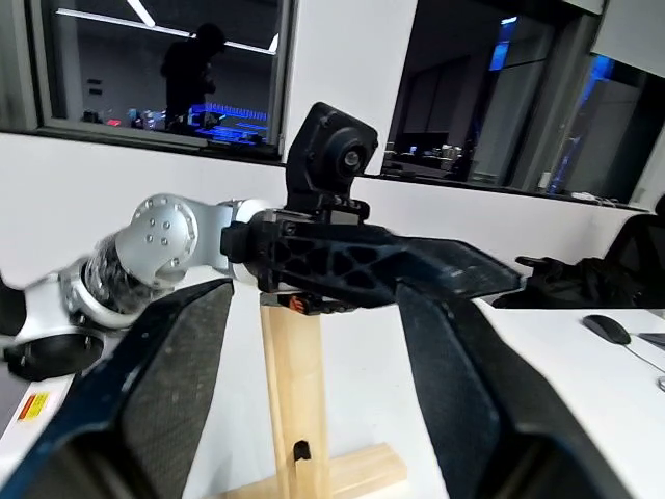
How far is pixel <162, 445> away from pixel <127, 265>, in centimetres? That's roughly 20.3 centimetres.
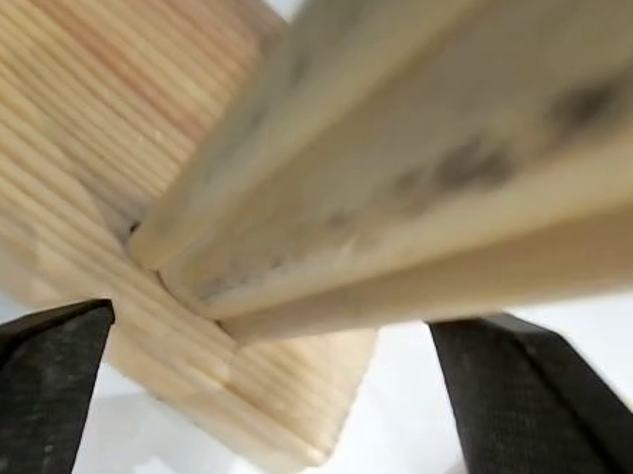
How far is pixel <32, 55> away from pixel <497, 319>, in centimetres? That's roughly 13.9 centimetres.
